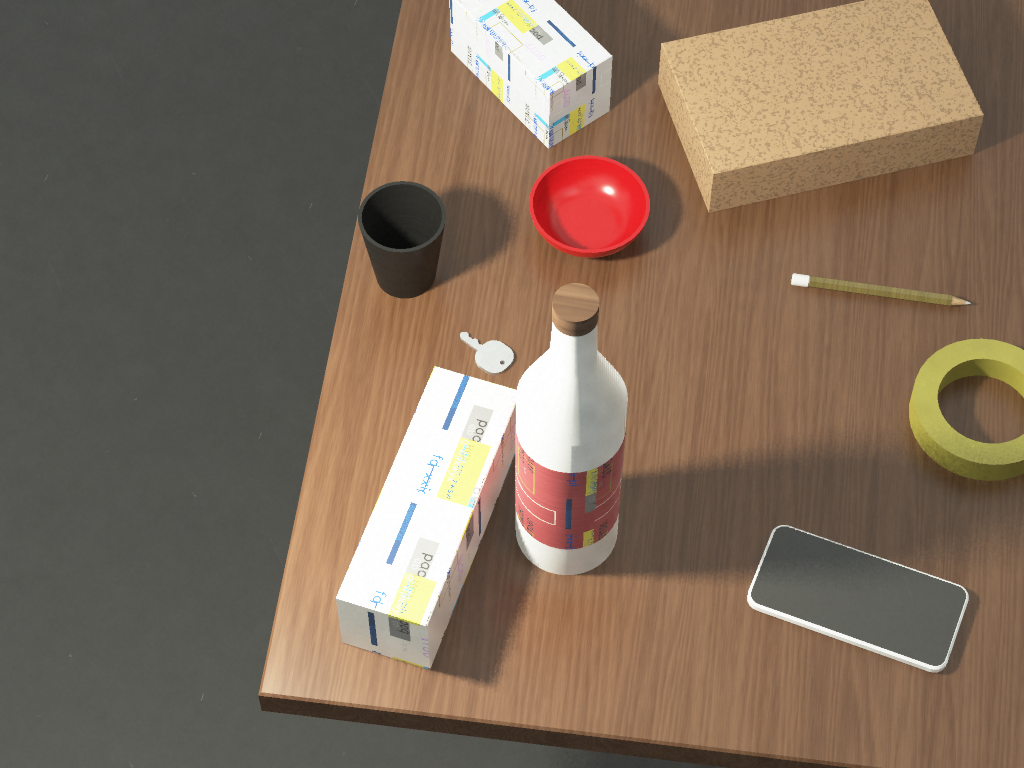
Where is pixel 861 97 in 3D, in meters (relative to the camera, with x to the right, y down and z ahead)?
(0.283, -0.232, 1.904)

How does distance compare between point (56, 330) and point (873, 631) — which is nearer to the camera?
point (873, 631)

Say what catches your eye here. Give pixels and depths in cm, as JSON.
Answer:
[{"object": "box", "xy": [534, 62], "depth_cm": 189.9}, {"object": "pencil", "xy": [876, 290], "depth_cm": 185.6}]

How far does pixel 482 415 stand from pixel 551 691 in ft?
0.680

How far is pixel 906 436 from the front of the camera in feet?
5.886

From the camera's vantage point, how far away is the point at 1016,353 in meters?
1.806

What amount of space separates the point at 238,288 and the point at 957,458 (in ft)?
3.726

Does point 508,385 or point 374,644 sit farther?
point 508,385

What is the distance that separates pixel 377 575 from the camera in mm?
1650

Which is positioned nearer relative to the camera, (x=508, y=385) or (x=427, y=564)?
(x=427, y=564)

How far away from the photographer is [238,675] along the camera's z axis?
2420mm

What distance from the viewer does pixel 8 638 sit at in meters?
2.443

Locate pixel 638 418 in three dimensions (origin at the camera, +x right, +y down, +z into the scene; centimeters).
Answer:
(9.7, 2.6, 180.3)

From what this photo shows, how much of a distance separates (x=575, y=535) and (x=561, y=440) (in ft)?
0.425

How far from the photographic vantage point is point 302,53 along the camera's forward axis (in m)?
2.865

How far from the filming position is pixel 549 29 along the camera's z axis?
6.290 ft

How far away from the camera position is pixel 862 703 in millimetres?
1675

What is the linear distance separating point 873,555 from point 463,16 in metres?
0.567
